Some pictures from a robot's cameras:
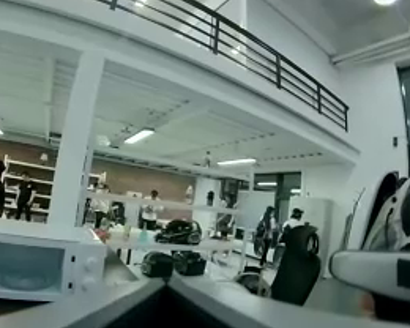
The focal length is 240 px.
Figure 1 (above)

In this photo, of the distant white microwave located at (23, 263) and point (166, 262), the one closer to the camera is the distant white microwave located at (23, 263).
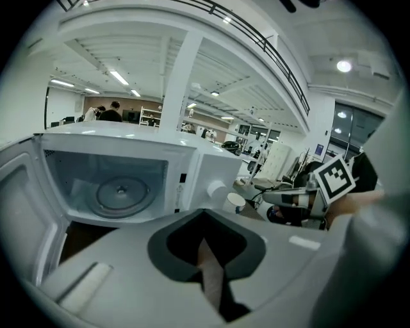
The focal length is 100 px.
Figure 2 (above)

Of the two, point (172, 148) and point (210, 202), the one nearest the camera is point (172, 148).
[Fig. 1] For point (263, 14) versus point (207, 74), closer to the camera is point (207, 74).
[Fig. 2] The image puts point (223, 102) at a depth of 124 centimetres.
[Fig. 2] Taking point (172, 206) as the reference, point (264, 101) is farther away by 225 centimetres.
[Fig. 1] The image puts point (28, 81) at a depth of 266 centimetres.
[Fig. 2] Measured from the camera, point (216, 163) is 16 centimetres away.
